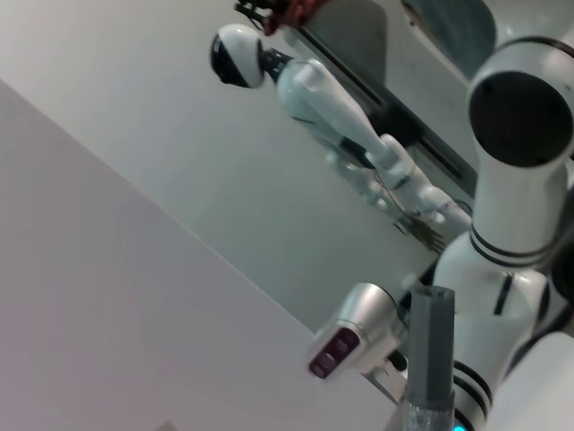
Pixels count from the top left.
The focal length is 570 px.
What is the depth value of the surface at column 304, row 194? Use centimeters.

259.1

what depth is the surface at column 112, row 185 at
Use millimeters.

665

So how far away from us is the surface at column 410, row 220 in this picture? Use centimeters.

237.6

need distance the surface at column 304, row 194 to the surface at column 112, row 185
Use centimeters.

194.8

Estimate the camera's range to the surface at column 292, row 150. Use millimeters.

2565

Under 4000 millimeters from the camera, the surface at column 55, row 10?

yep

